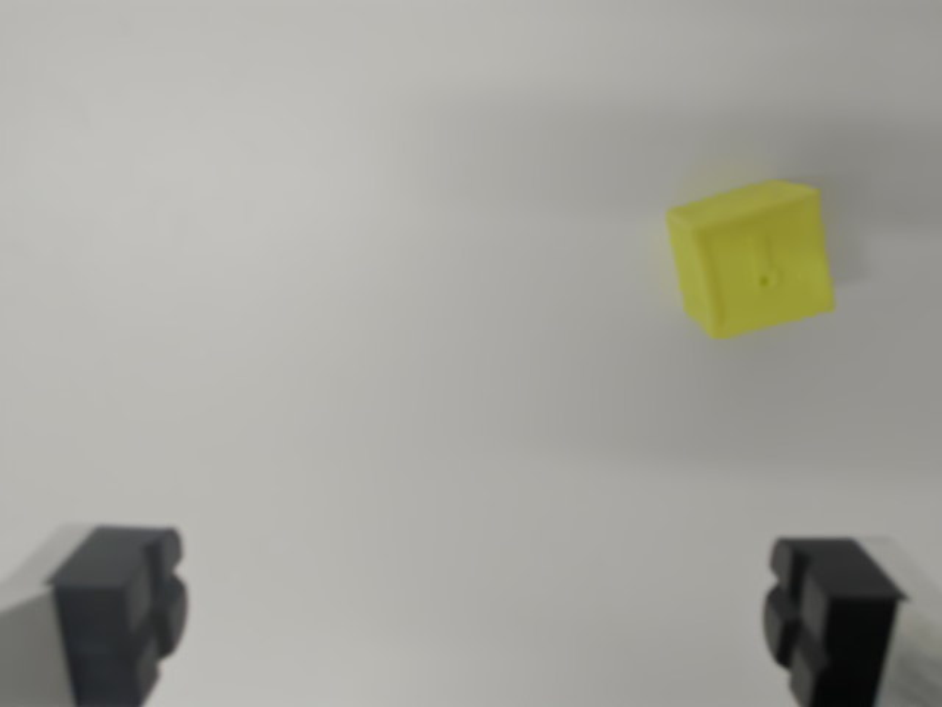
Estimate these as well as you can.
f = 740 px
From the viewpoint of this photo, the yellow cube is 32.7 cm away.
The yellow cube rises 5.0 cm from the table.
